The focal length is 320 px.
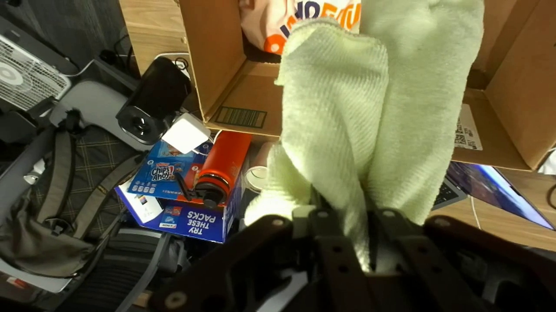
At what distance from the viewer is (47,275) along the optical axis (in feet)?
4.10

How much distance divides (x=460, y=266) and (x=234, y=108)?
0.43 m

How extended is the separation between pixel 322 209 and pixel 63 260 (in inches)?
58.79

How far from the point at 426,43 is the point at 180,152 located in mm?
708

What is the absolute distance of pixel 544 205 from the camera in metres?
0.82

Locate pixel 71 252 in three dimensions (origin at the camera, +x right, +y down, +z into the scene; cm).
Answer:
(-84.3, 38.6, 129.2)

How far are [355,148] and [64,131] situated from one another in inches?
55.31

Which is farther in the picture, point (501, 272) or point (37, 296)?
point (37, 296)

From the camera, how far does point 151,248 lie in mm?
1988

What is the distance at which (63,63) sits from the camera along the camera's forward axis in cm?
175.3

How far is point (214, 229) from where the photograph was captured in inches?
32.77

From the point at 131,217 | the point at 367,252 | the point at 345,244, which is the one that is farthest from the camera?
the point at 131,217

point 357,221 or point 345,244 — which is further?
point 357,221

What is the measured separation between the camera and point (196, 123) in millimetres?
693

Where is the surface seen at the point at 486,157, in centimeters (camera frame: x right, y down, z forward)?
(30.7, 0.0, 47.1)

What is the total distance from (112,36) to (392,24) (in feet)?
5.91

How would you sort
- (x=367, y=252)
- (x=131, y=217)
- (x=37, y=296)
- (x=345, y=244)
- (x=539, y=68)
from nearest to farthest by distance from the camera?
(x=345, y=244) < (x=367, y=252) < (x=539, y=68) < (x=131, y=217) < (x=37, y=296)

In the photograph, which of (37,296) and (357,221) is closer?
(357,221)

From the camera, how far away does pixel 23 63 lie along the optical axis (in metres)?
1.72

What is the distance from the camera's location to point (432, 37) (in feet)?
0.53

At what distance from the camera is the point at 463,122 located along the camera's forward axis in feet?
1.67

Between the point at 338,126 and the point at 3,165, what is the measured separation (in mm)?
2255

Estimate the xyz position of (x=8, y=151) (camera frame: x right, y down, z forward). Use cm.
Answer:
(-160.3, -3.4, 188.6)
